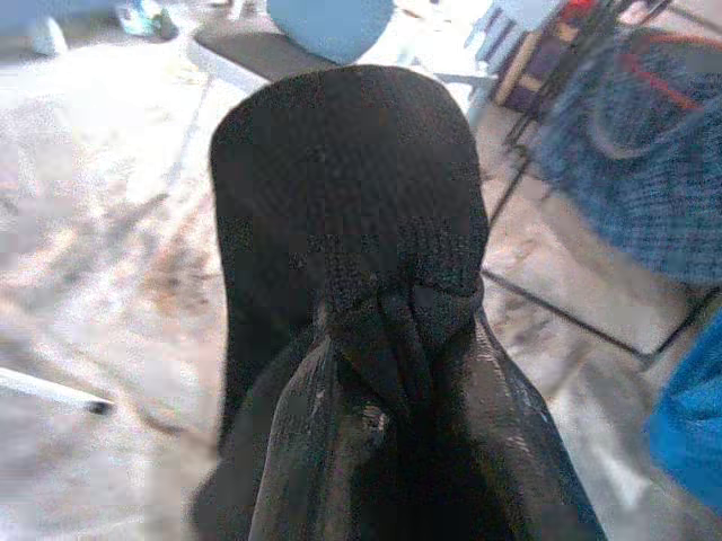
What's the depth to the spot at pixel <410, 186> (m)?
0.065 m.
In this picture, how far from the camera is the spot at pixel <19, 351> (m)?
0.773 m.
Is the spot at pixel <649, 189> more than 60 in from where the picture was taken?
Nope.
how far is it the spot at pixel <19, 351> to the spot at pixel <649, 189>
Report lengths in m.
1.008 m.
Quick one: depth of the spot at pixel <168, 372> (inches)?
32.2 in.
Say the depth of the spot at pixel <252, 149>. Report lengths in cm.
7.3 cm.
